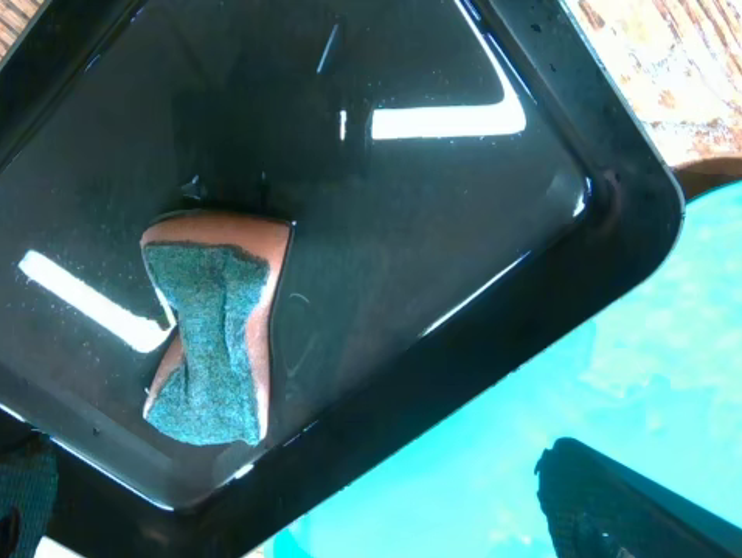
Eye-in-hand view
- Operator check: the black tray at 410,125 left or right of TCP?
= right
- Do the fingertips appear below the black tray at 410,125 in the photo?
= yes
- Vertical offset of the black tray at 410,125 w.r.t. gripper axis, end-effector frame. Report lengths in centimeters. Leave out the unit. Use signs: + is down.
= -4.3
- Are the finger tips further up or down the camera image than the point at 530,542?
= up
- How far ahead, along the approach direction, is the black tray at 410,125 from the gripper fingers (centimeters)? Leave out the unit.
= 12.1
